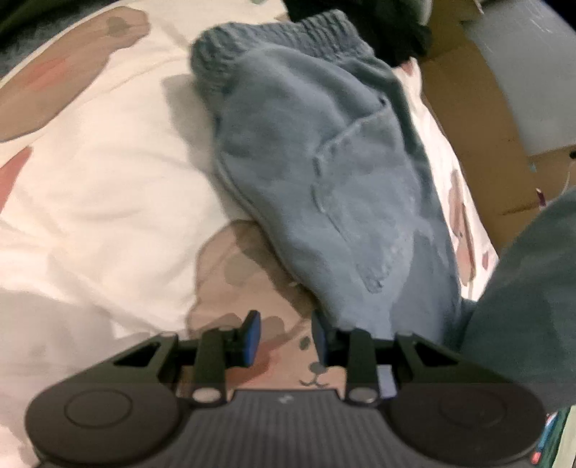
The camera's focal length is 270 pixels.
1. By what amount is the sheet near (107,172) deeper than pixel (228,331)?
25 mm
